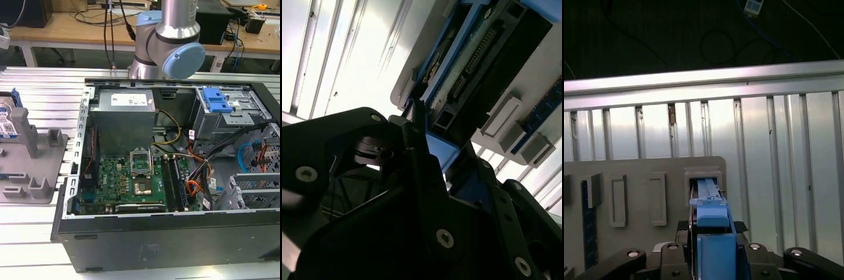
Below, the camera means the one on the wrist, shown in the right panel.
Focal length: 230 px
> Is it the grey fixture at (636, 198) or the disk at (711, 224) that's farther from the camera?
the grey fixture
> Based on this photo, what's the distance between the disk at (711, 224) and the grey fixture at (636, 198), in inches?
about 6.4 in
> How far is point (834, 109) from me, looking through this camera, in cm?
about 28.9 cm
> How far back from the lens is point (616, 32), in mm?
about 1106 mm
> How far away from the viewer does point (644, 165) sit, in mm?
about 270 mm
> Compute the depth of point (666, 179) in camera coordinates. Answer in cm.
about 26.9 cm
